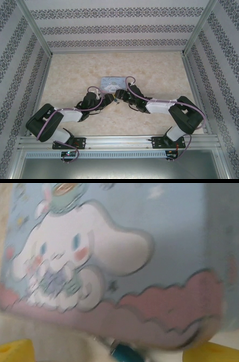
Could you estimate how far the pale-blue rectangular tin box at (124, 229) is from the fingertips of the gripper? 0.053m
